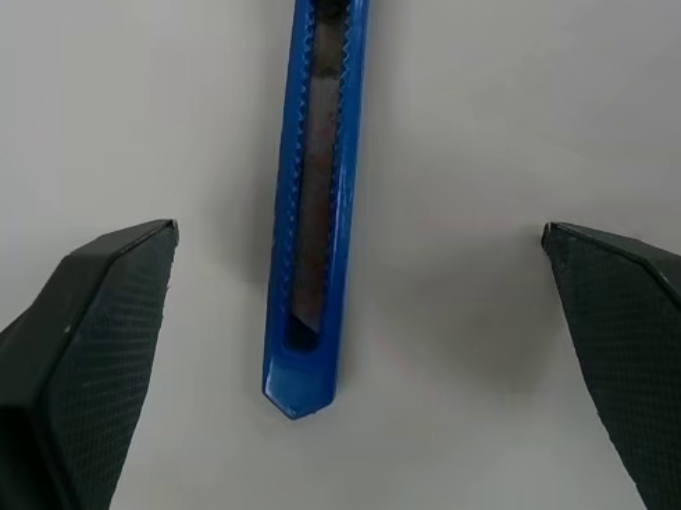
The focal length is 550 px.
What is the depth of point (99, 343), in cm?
6.8
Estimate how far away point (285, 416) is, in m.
0.116
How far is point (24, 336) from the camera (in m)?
0.062
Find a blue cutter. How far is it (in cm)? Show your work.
Position in the image: (286, 373)
Edges: (282, 135), (356, 142)
Size in pixels = √((356 - 282)² + (142 - 135)²) = 74 px
Actual size ≈ 1.5 cm
Depth = focal length · actual size / size in pixels = 550 · 1.5 / 74 = 11.1 cm
